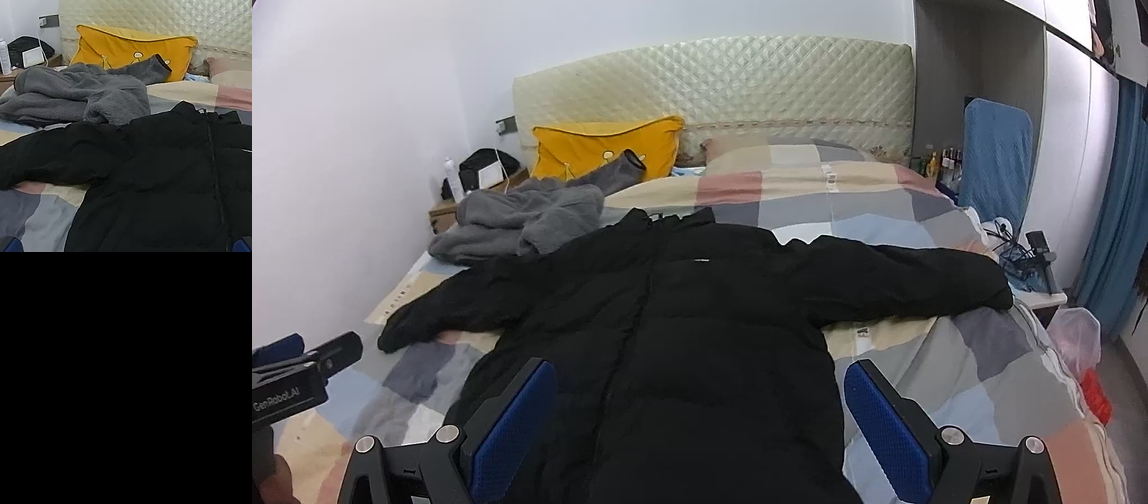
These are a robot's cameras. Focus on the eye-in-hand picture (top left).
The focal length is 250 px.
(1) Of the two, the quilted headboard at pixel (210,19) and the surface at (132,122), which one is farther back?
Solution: The quilted headboard at pixel (210,19).
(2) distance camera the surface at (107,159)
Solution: 23.0 inches.
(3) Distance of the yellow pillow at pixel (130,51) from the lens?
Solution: 48.6 inches.
